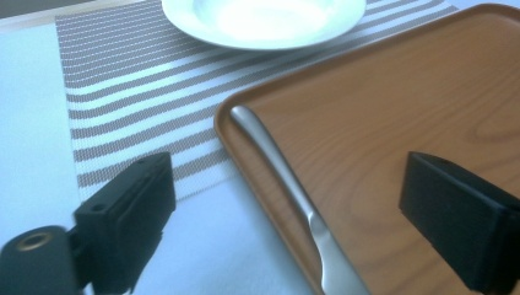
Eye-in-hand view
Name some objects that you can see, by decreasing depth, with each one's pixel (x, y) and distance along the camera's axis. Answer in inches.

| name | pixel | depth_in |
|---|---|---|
| white bowl | [259, 25] | 11.6 |
| striped placemat | [137, 86] | 9.4 |
| brown wooden tray | [347, 125] | 8.2 |
| silver butter knife | [339, 275] | 5.6 |

